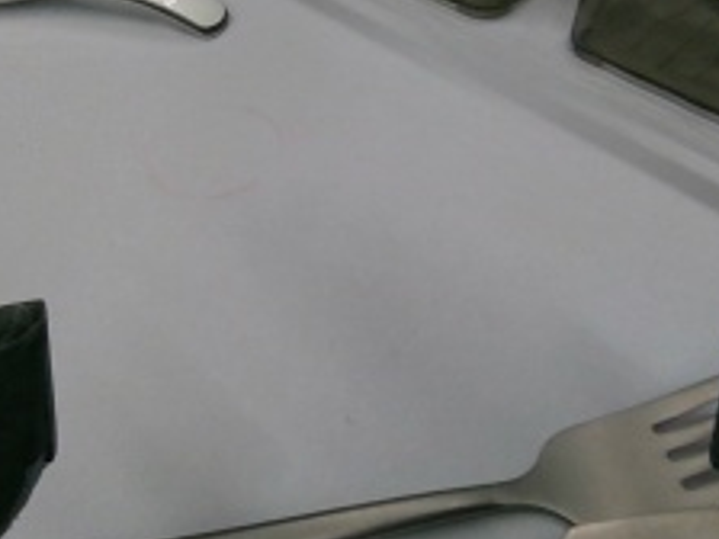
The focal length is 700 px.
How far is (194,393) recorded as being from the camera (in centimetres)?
15.1

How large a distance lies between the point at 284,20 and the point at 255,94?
0.126 ft

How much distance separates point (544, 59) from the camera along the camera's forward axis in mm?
218

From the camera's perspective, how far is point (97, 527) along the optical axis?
133mm

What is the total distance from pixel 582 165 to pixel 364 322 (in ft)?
0.249

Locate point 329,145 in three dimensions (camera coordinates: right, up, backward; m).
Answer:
(-0.009, 0.035, -0.197)

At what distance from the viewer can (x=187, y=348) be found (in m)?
0.158

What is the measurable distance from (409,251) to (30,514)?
0.102 meters

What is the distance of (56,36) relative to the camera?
235mm

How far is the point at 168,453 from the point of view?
0.467 feet

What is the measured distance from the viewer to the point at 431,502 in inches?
5.26

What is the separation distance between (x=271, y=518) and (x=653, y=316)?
0.094 meters

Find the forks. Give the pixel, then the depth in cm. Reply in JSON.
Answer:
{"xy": [354, 521], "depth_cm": 13.2}

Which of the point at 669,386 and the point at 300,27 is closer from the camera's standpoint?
the point at 669,386

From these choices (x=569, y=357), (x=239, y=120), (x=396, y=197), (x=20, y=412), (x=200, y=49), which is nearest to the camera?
(x=20, y=412)

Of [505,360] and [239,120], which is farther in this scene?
[239,120]

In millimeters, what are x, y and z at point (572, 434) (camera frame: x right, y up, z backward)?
(42, -33, -142)

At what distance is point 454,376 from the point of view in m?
0.152
